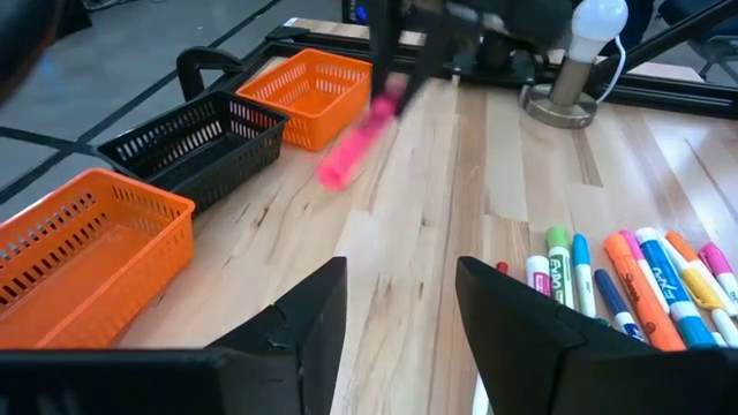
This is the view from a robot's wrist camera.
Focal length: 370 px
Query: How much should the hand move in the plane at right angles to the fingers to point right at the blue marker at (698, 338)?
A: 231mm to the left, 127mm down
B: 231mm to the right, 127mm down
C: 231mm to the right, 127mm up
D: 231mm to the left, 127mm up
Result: B
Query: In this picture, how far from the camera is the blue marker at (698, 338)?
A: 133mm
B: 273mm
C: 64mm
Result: B
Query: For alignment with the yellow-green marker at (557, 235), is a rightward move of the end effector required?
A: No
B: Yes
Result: B
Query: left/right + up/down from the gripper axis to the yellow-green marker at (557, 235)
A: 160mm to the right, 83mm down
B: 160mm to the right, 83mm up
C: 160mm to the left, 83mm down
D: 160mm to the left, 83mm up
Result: A
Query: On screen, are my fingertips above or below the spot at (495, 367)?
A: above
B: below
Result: A
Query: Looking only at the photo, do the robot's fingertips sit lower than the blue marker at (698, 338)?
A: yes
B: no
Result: B
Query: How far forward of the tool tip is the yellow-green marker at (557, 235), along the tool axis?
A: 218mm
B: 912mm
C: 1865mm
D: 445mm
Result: A
